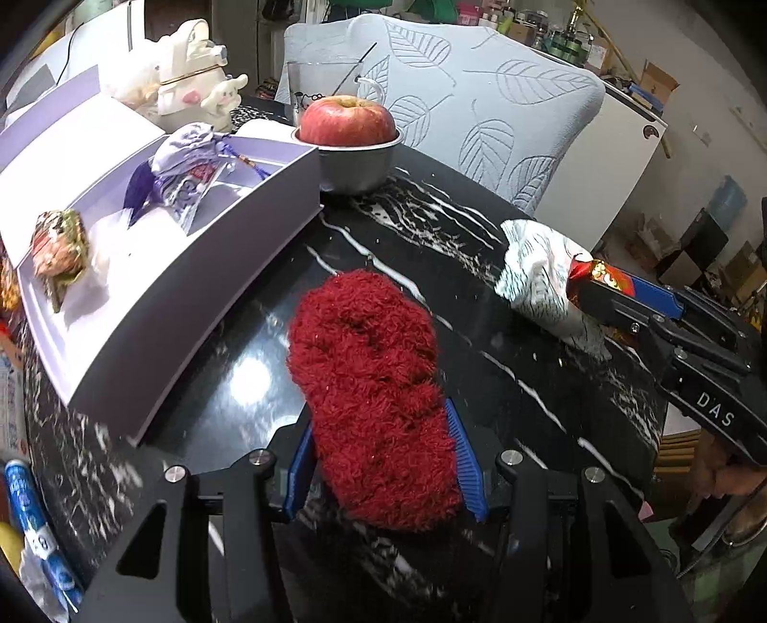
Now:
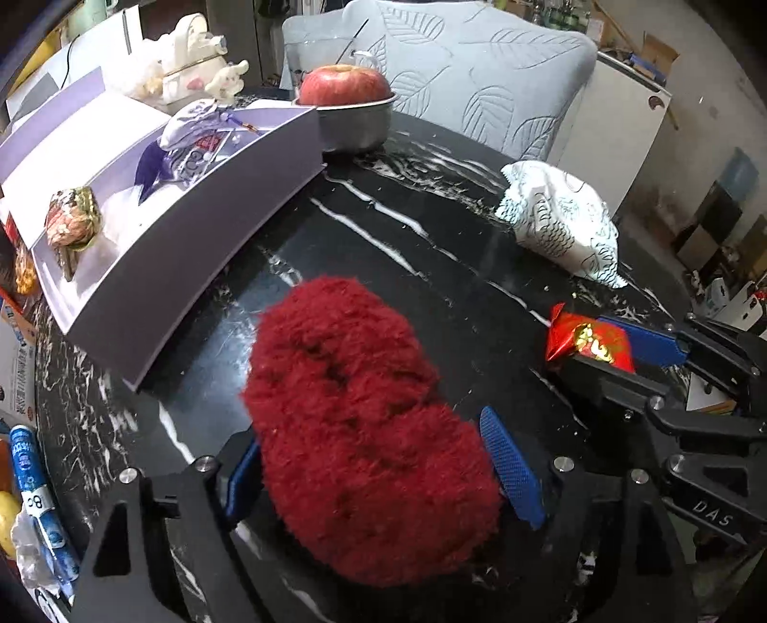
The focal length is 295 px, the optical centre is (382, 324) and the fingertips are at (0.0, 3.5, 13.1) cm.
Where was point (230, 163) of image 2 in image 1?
[234, 211]
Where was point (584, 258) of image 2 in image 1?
[574, 330]
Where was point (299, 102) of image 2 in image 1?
[299, 135]
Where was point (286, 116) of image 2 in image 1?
[287, 154]
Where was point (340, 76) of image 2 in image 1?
[345, 112]
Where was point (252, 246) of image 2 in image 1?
[248, 301]
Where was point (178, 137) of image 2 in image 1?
[171, 164]
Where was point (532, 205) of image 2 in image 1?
[531, 279]
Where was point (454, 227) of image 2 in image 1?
[451, 290]
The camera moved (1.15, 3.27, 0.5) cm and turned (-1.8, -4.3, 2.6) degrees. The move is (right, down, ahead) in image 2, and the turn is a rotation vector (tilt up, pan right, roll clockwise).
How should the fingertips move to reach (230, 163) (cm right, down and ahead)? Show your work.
Match in image 1: (234, 211)
Lens distortion: too large to triangulate
Estimated depth ≈ 13.2 cm
Right of the camera ≈ -8.5 cm
Down from the camera ≈ -9.1 cm
From the fingertips = (right, down, depth) − fingertips = (-8.5, -9.1, 13.2) − (0.0, 3.5, 13.1) = (-8.5, -12.6, 0.1) cm
Is that point where the fingertips would close? no
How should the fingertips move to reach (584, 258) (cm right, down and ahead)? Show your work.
Match in image 1: (574, 330)
Lens distortion: too large to triangulate
Estimated depth ≈ 14.6 cm
Right of the camera ≈ 12.3 cm
Down from the camera ≈ -4.0 cm
From the fingertips = (right, down, depth) − fingertips = (12.3, -4.0, 14.6) − (0.0, 3.5, 13.1) = (12.3, -7.5, 1.5) cm
Is that point where the fingertips would close? no
